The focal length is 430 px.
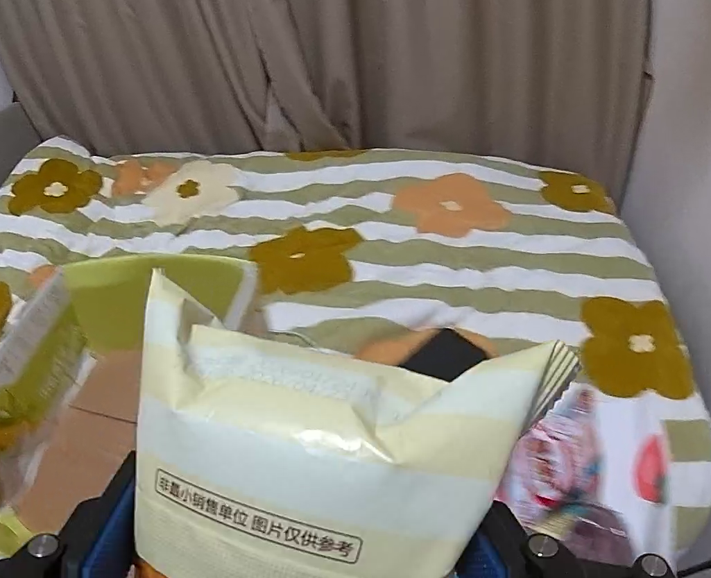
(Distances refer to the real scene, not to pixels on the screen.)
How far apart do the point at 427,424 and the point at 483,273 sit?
31.41 inches

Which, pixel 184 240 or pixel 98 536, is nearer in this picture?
pixel 98 536

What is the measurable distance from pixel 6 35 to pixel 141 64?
577 mm

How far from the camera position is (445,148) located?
4.350 ft

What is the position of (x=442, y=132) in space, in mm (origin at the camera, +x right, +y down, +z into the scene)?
(291, -507, 1300)

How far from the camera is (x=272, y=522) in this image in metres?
0.070

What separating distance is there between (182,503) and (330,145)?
132.4 centimetres

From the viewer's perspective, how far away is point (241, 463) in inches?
2.83

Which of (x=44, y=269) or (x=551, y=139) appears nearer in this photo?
(x=44, y=269)

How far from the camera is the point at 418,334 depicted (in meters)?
0.721

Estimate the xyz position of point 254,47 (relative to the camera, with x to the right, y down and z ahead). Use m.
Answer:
(-0.271, -0.748, 1.125)

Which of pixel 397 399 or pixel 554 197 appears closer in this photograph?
pixel 397 399

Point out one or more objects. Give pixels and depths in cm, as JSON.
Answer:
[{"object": "green cardboard box", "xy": [121, 285], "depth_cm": 40.5}, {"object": "pale yellow snack bag", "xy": [309, 443], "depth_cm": 7.2}]

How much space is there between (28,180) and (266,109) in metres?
0.789

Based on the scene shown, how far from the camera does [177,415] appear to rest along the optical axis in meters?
0.075

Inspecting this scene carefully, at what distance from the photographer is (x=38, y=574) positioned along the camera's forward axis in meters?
0.048

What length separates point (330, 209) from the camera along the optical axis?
3.297 feet

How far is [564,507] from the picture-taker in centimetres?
26.4
